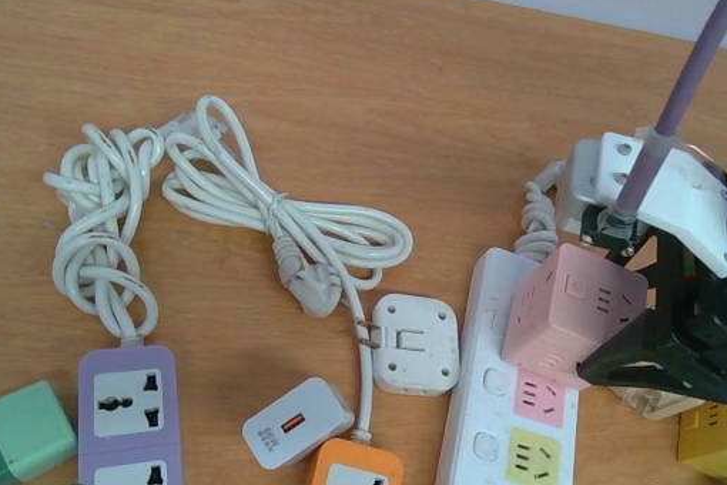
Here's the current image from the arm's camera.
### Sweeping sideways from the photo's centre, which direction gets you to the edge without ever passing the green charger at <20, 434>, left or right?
right

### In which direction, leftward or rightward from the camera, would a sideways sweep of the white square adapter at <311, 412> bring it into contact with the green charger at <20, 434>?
leftward

